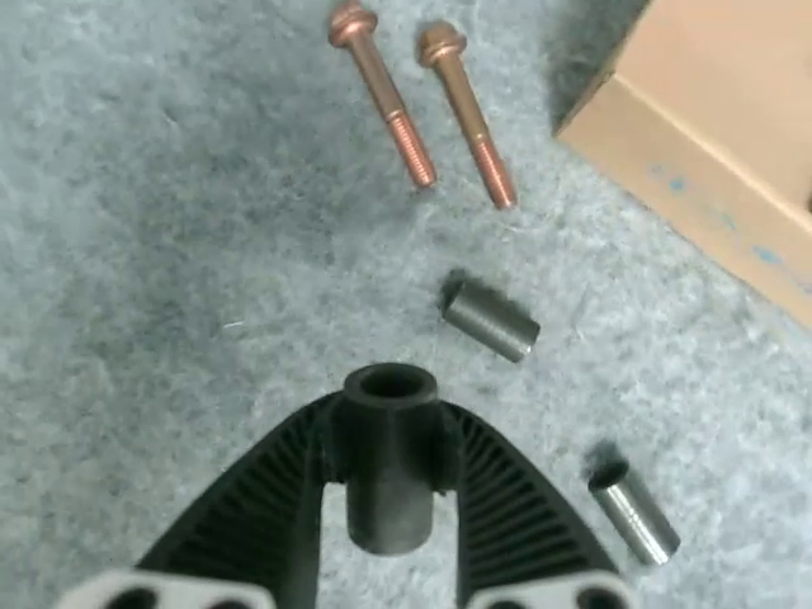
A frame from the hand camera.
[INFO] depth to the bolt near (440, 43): 221mm
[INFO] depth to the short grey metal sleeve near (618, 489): 209mm
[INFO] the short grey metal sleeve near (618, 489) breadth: 17mm
